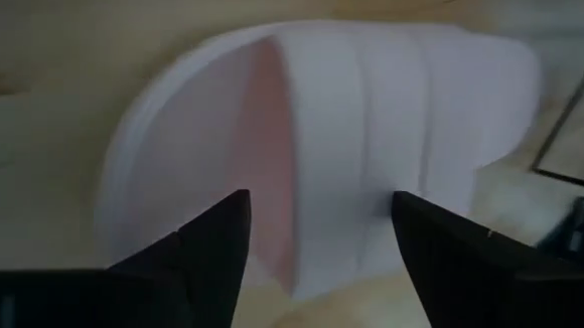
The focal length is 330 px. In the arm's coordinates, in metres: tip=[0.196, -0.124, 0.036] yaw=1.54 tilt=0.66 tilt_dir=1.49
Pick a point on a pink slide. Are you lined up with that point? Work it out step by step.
Pink slide: pixel (323, 115)
Spot straight below the gripper: (321, 206)
Error right in the picture: about -0.003 m
Error up in the picture: about 0.033 m
Picture right, in the arm's axes = (cos(yaw), sin(yaw)) = (cos(1.54), sin(1.54)) = (0.031, 1.000)
Picture up, in the arm's axes = (-sin(yaw), cos(yaw)) = (-1.000, 0.031)
Move = error right * picture right + error up * picture up = -0.003 * (0.031, 1.000) + 0.033 * (-1.000, 0.031) = (-0.033, -0.002) m
Target = tip + move = (0.196, -0.124) + (-0.033, -0.002) = (0.163, -0.126) m
Distance to move = sqrt((-0.033)^2 + (-0.002)^2) = 0.033 m
Lined up (within 0.02 m)? 0.033 >= 0.02, so no
